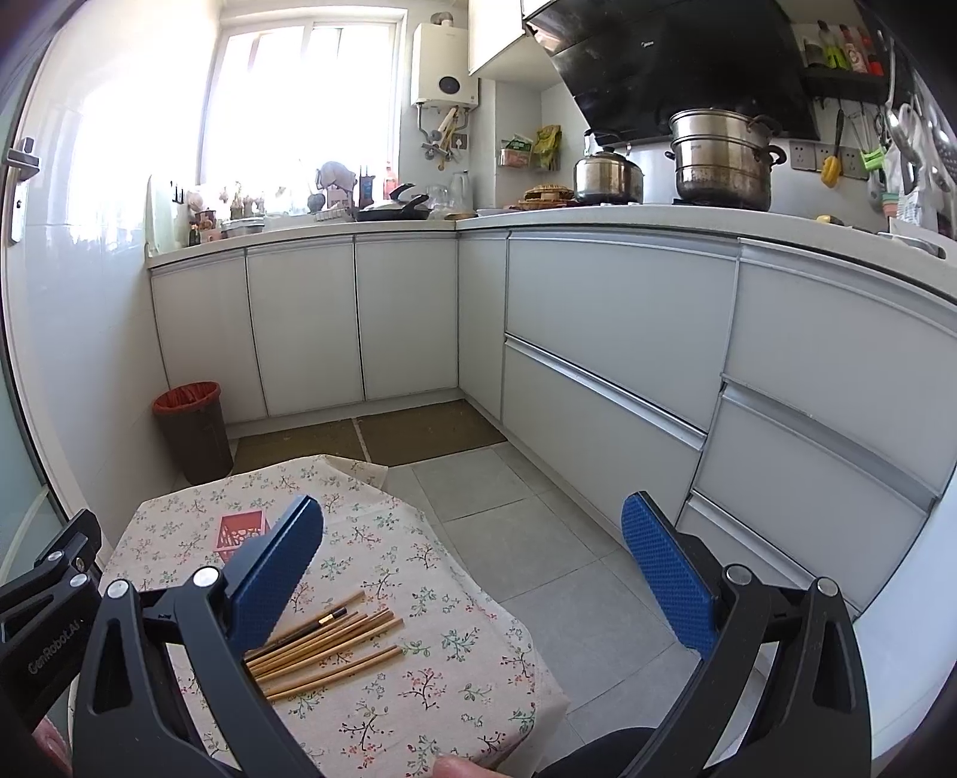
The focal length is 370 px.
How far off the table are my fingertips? 13.4 inches
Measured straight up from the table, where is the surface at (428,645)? 0.0 inches
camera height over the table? 16.8 inches
